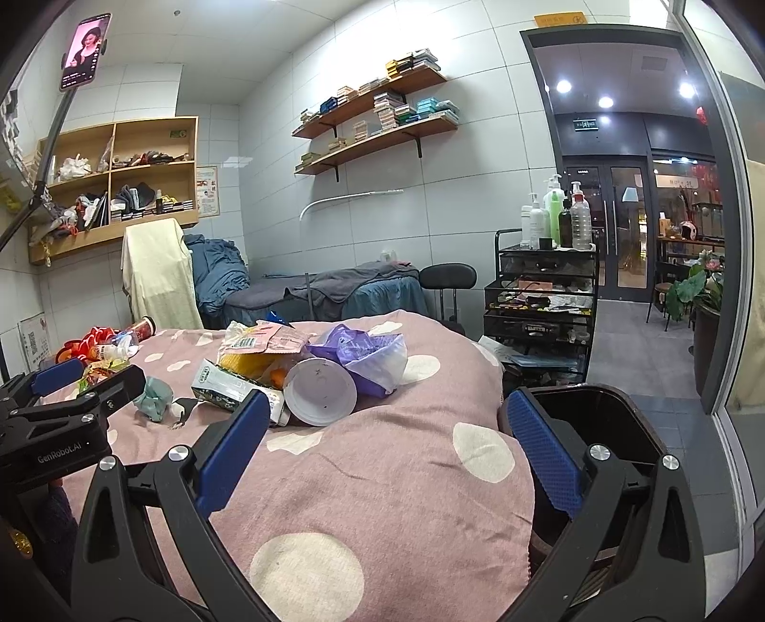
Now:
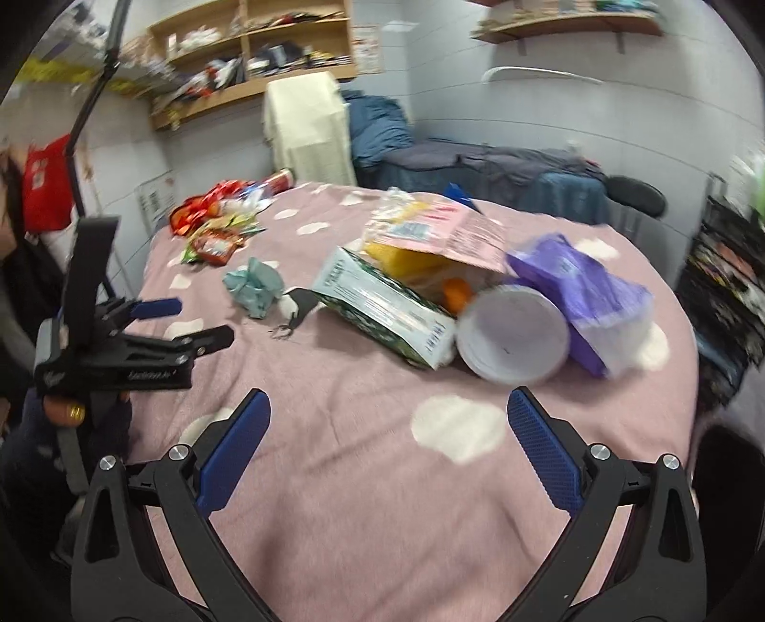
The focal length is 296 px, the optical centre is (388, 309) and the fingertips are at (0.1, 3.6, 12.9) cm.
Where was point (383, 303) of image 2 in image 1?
[236, 388]
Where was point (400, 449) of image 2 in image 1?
[262, 454]
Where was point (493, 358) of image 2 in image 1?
[315, 412]
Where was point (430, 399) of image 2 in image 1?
[278, 437]
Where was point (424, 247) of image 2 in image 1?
[253, 350]
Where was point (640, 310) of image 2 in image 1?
[390, 346]
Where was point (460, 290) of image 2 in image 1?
[280, 374]
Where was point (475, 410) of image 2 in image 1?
[306, 436]
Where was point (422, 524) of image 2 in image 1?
[278, 473]
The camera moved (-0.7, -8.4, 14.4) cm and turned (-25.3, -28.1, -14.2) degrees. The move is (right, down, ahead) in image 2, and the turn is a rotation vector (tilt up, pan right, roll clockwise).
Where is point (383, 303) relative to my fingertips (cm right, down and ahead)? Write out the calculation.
In image 1: (236, 388)
Lens distortion: too large to triangulate
Estimated depth ≈ 23.4 cm
Right of the camera = (x - centre x) * depth / focal length = (383 - 388) * 23.4 / 296 = -0.4 cm
Down from the camera = (y - centre y) * depth / focal length = (303 - 309) * 23.4 / 296 = -0.5 cm
From the fingertips = (right, down, depth) - fingertips = (-0.4, -0.5, 23.4) - (0.1, 3.6, 12.9) = (-0.5, -4.1, 10.5) cm
Would the fingertips close on that exact spot? no
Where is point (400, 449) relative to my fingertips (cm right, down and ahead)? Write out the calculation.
In image 1: (262, 454)
Lens distortion: too large to triangulate
Estimated depth ≈ 16.0 cm
Right of the camera ≈ 0.8 cm
Down from the camera ≈ 8.2 cm
From the fingertips = (right, down, depth) - fingertips = (0.8, 8.2, 16.0) - (0.1, 3.6, 12.9) = (0.7, 4.6, 3.1) cm
Would the fingertips close on that exact spot? no
